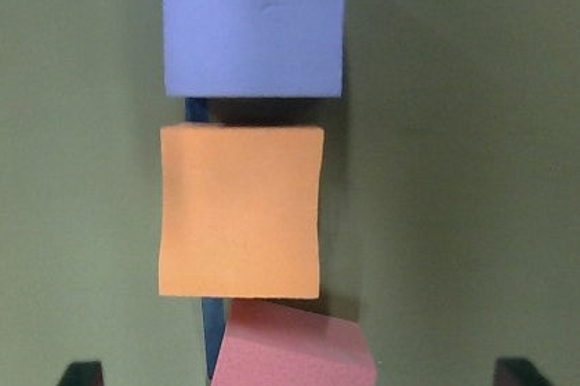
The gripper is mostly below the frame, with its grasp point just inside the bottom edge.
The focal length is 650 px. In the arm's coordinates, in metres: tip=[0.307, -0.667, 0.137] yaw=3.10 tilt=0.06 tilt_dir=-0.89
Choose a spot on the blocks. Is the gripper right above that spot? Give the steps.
Blocks: at (240, 211)
Spot straight below the gripper: (296, 291)
Error right in the image ≈ -0.019 m
Error up in the image ≈ 0.029 m
Image right, in the arm's axes = (cos(yaw), sin(yaw)) = (cos(3.10), sin(3.10)) = (-0.999, 0.042)
Image up, in the arm's axes = (-sin(yaw), cos(yaw)) = (-0.042, -0.999)
Move = error right · image right + error up · image up = -0.019 · (-0.999, 0.042) + 0.029 · (-0.042, -0.999) = (0.018, -0.030) m
Goal = tip + move = (0.307, -0.667) + (0.018, -0.030) = (0.325, -0.697) m
Length of the move = √(0.018² + (-0.030)²) = 0.035 m
Lined up (within 0.02 m)? 0.035 ≥ 0.02, so no
